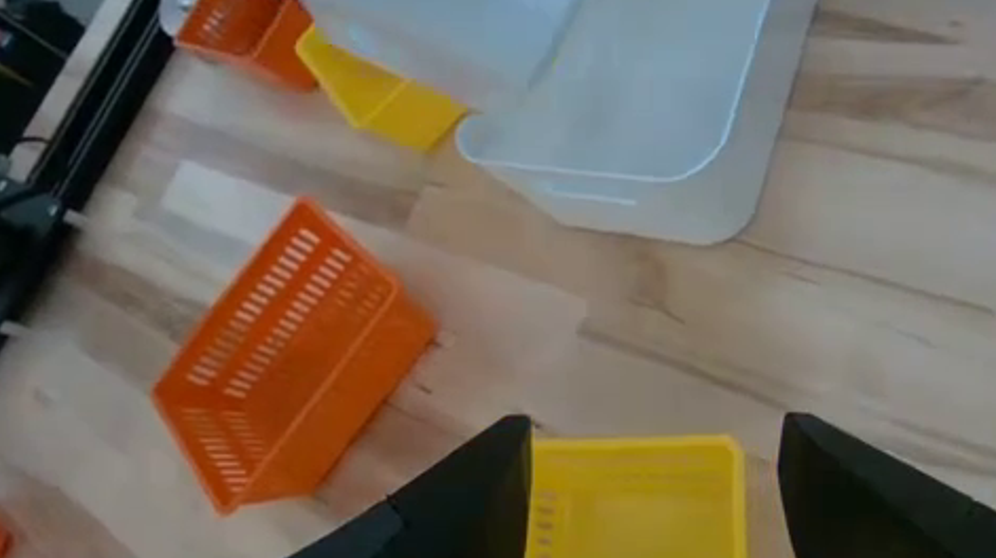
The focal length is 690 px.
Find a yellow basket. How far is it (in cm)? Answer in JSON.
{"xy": [390, 104], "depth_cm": 41.1}
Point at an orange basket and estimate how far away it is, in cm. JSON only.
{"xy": [244, 26], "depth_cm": 58.0}
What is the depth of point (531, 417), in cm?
36.8
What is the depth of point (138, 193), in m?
0.60
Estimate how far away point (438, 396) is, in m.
0.40
